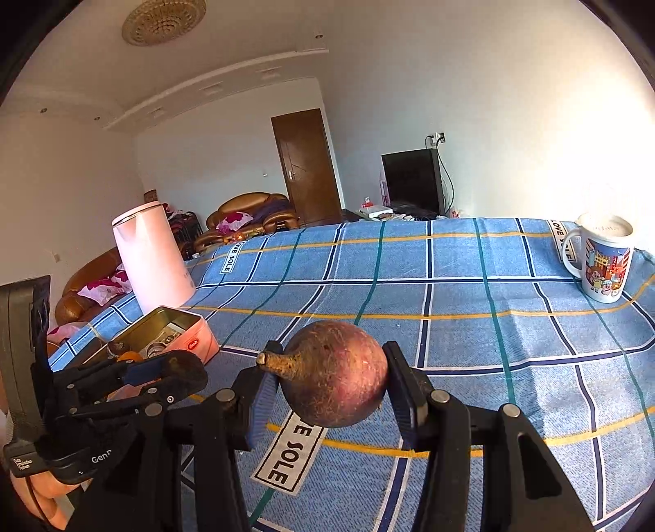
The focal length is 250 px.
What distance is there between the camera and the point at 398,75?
148.5 centimetres

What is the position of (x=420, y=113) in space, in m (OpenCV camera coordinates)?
(0.668, -1.257, 1.479)

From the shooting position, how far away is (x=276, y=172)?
4.03 m

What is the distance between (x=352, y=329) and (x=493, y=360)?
163 mm

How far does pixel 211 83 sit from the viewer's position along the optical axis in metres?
2.64

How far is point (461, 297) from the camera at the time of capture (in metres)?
0.28

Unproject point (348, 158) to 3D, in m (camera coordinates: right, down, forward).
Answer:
(0.279, -1.858, 3.483)

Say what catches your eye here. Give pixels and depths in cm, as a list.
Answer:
- stem [285, 365]: 9.1 cm
- tin [197, 340]: 25.8 cm

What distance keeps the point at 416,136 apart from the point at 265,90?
3.35 m

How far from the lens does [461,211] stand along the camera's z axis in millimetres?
1443

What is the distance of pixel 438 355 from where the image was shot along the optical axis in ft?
0.69

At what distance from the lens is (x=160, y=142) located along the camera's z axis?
322.7 centimetres

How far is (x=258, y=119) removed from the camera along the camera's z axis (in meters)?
3.59

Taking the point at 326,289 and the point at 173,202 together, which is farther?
the point at 173,202

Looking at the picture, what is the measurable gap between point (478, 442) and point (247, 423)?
3.00 inches

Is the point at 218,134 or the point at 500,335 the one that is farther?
the point at 218,134

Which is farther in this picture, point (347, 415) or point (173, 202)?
point (173, 202)

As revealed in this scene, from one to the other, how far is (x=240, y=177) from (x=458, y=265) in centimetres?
435.0
